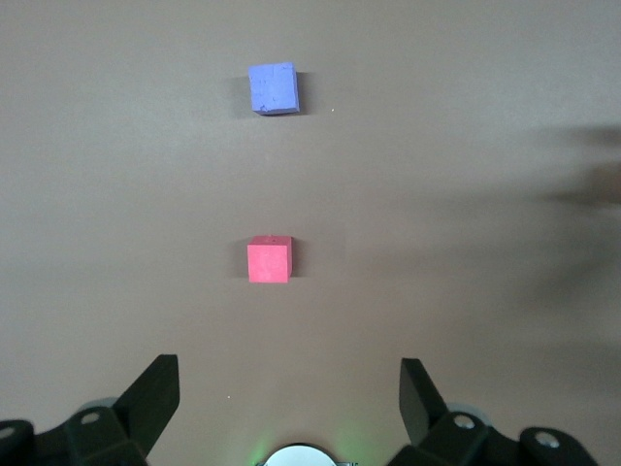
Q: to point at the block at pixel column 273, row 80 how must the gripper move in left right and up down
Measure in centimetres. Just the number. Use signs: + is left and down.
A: [5, -24]
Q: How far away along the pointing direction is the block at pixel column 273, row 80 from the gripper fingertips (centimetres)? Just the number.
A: 37
